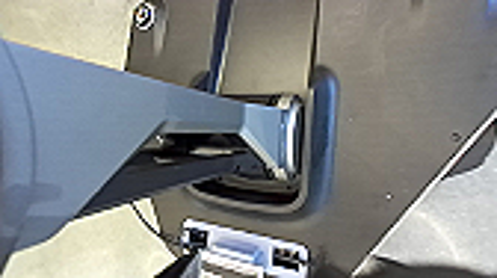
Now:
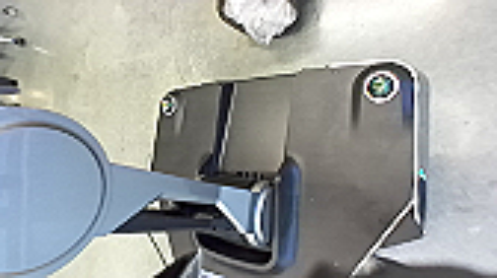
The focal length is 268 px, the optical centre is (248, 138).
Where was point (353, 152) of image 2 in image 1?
[414, 52]
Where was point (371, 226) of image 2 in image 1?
[441, 144]
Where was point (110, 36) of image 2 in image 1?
out of view
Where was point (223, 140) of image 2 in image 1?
[221, 58]
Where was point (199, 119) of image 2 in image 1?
[189, 31]
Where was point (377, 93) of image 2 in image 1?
out of view
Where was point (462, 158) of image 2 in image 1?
out of view
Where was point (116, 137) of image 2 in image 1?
hidden
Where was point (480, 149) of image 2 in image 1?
out of view
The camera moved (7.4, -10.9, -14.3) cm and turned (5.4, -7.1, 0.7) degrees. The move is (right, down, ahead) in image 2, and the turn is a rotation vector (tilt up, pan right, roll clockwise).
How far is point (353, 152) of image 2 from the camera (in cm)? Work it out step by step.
In image 1: (414, 52)
Lens distortion: small
Without the rotation = (414, 52) rotated by (-5.4, 7.1, -0.7) degrees = (458, 70)
Disparity in x = 458 − 353 = 105 px
Pixels from centre = 458 − 248 = 210 px
Depth = (focal length × move right − pixels from centre × move ahead) / disparity = (268 × 7.4 − 210 × (-14.3)) / 105 = (1983.2 − (-3003)) / 105 = 4986.2 / 105 = 47.5 cm
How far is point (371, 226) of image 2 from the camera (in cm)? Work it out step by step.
In image 1: (441, 144)
Lens distortion: small
Without the rotation = (441, 144) rotated by (-5.4, 7.1, -0.7) degrees = (498, 169)
Disparity in x = 498 − 371 = 127 px
Pixels from centre = 498 − 248 = 250 px
Depth = (focal length × move right − pixels from centre × move ahead) / disparity = (268 × 7.4 − 250 × (-14.3)) / 127 = (1983.2 − (-3575)) / 127 = 5558.2 / 127 = 43.8 cm
